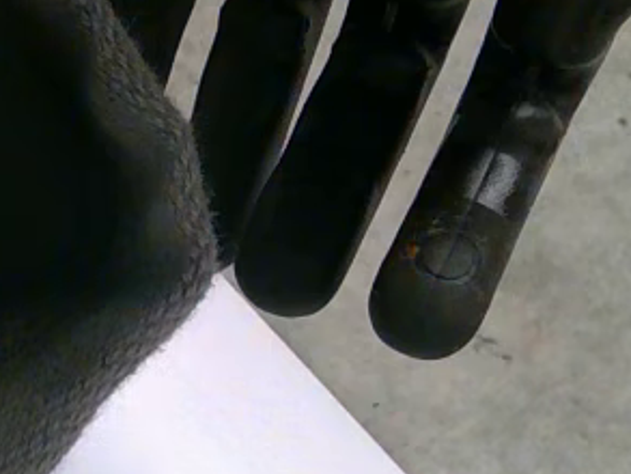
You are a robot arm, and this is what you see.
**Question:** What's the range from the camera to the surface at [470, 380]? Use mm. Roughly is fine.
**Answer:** 617

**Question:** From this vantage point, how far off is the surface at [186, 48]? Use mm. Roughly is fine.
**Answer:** 618

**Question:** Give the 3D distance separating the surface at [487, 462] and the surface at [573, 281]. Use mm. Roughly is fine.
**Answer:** 141

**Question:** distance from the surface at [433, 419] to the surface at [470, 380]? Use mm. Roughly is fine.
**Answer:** 39

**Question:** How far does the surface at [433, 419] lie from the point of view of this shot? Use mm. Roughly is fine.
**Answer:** 625

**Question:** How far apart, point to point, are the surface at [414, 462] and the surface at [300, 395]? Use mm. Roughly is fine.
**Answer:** 114

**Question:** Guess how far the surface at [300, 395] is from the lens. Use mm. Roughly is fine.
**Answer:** 579

